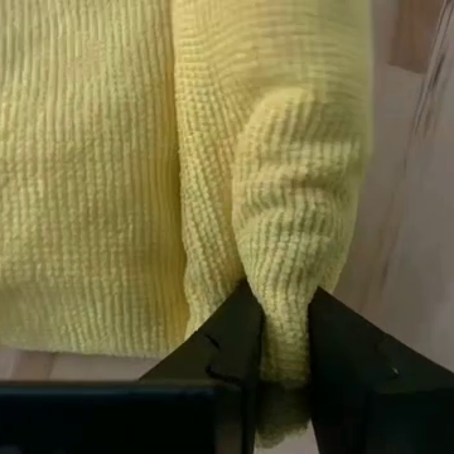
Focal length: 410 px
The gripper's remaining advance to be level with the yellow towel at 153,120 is 0.6cm.
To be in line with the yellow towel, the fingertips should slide 3.3cm left.
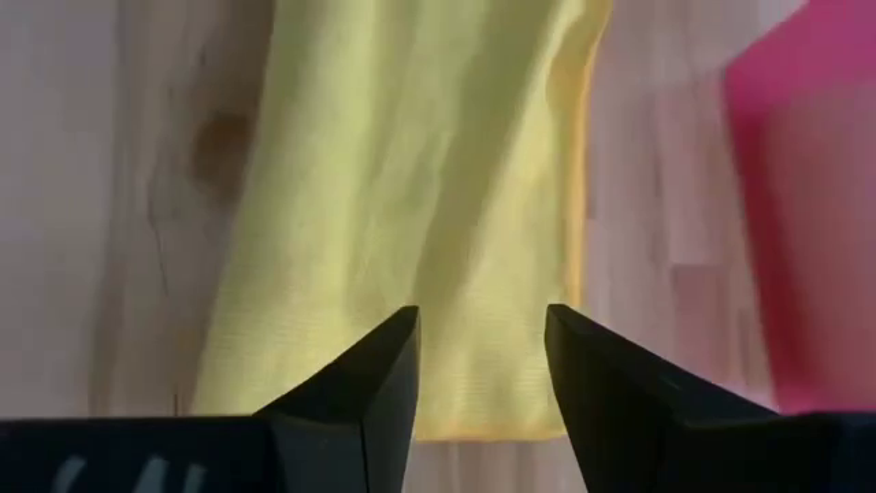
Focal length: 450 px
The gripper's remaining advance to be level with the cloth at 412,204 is 6.1cm.
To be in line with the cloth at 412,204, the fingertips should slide 2.1cm left.
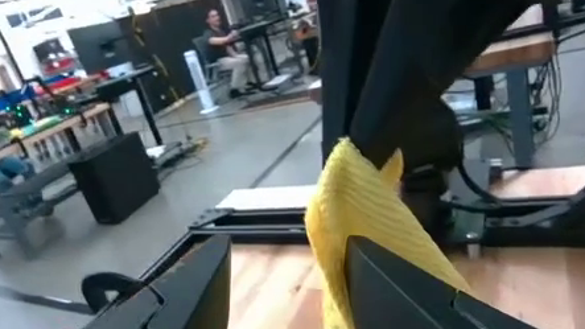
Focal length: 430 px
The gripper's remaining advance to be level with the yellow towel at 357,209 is 2.0cm.
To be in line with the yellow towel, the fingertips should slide 1.9cm right.
